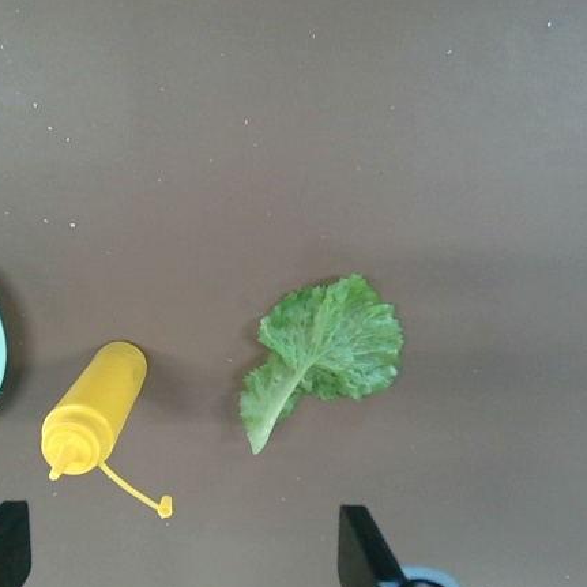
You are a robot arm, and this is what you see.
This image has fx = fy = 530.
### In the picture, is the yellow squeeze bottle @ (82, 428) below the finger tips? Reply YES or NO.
NO.

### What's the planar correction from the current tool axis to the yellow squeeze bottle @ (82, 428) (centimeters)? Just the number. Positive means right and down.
-7.6, 2.3

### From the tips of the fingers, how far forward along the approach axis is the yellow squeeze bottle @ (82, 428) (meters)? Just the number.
0.162

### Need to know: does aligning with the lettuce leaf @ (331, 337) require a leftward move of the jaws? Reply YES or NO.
NO.

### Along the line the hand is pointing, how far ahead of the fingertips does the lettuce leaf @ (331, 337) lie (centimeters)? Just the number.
28.4

